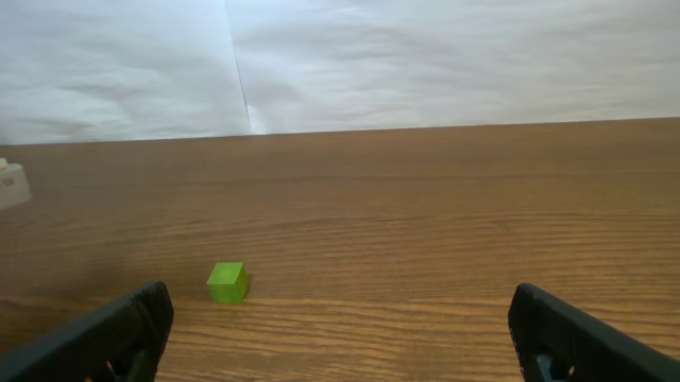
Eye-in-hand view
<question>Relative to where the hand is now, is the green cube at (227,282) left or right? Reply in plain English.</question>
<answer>In the photo, the green cube at (227,282) is found to the left of the gripper.</answer>
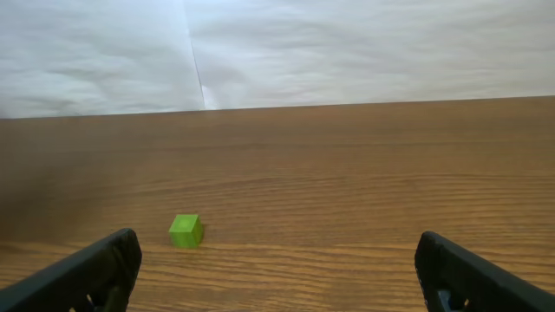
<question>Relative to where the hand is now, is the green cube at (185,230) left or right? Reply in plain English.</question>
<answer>In the photo, the green cube at (185,230) is found to the left of the gripper.</answer>
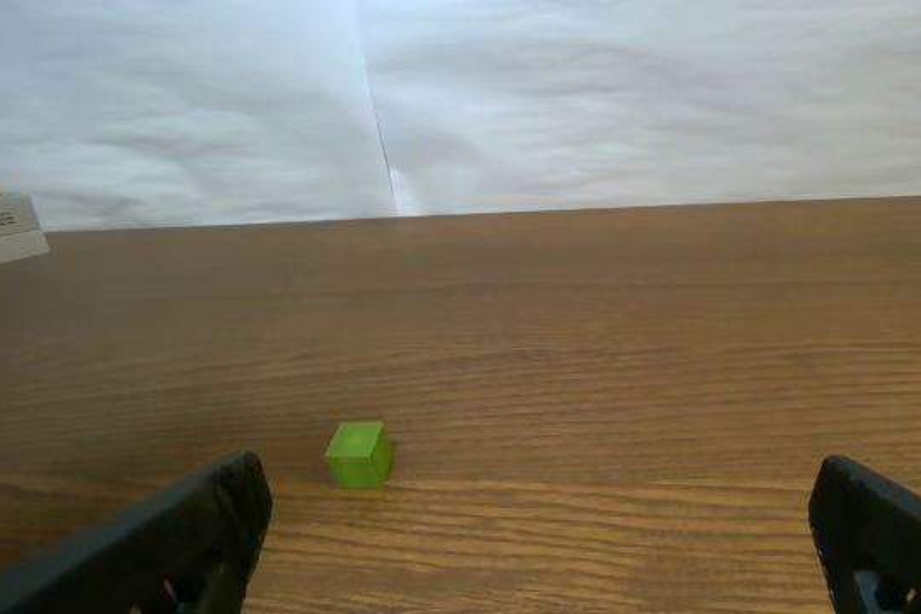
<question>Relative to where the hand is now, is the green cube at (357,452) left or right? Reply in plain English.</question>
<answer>In the photo, the green cube at (357,452) is found to the left of the gripper.</answer>
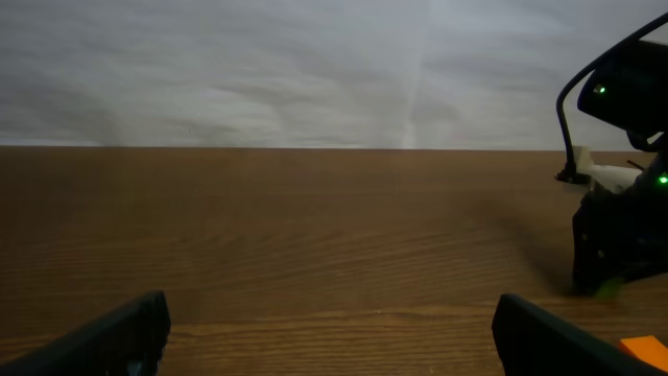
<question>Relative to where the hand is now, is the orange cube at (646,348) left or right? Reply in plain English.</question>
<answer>In the photo, the orange cube at (646,348) is found to the right of the gripper.</answer>
